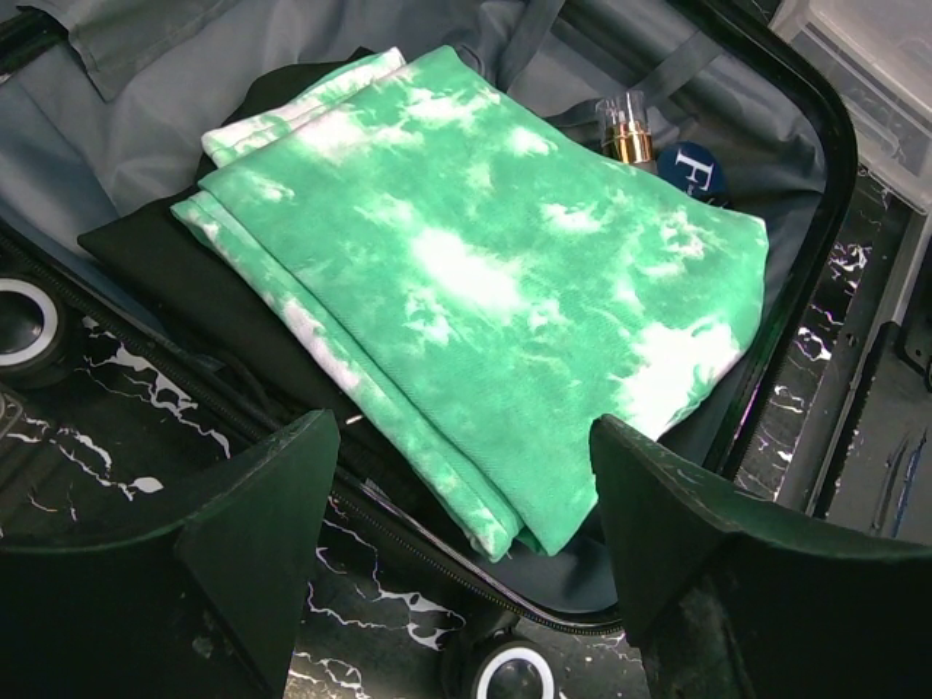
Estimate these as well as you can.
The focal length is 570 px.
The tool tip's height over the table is 22.6 cm.
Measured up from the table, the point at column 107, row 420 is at 0.0 cm.
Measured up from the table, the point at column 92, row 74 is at 8.0 cm.
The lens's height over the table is 37.0 cm.
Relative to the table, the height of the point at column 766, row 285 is 9.7 cm.
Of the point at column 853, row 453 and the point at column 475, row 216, the point at column 853, row 453 is lower.
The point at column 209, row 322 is 9.4 cm above the table.
